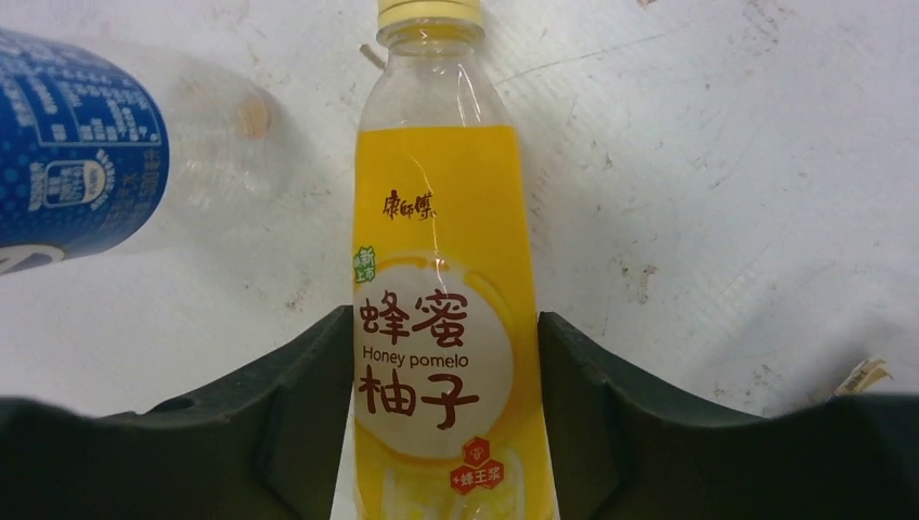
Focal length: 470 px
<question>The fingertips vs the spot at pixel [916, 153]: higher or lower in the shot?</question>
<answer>lower</answer>
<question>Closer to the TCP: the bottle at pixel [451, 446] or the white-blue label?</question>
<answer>the bottle</answer>
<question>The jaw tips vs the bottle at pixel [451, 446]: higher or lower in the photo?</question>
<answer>higher</answer>
